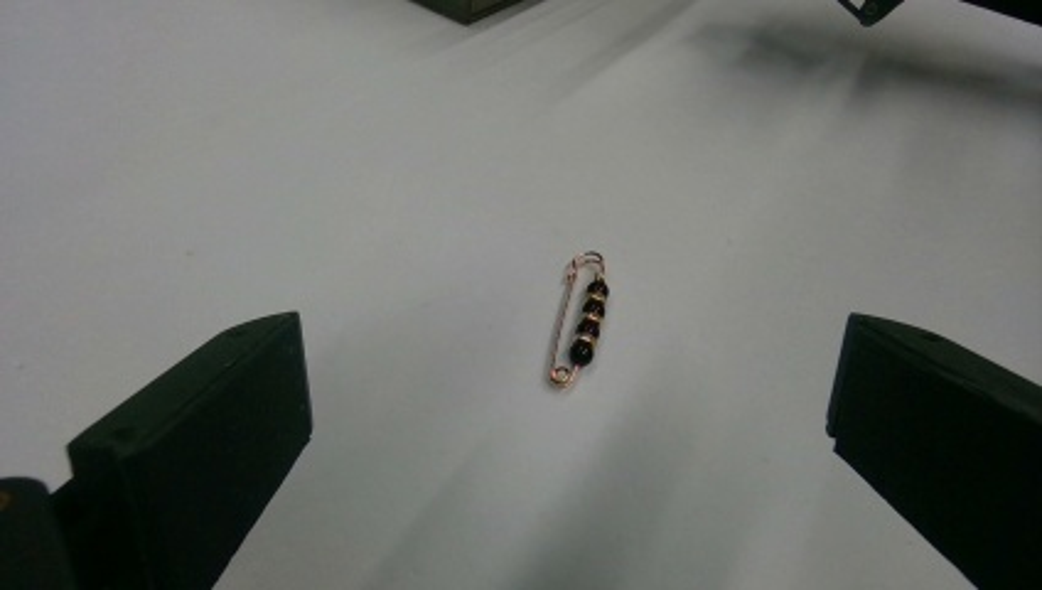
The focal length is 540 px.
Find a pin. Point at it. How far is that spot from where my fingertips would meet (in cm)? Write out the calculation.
Where the fingertips would meet: at (566, 330), depth ≈ 11.4 cm
Pin: at (588, 330), depth ≈ 17.0 cm
Forward = object depth − fingertip depth = 17.0 − 11.4 = 5.6 cm
Right of the fingertips ≈ 1.2 cm
Down from the fingertips ≈ 0.4 cm
Distance = √(forward² + right² + down²) = √(5.6² + 1.2² + 0.4²) = 5.7 cm
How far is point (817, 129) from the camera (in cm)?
27.8
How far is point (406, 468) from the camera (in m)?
0.140
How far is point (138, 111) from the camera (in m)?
0.215
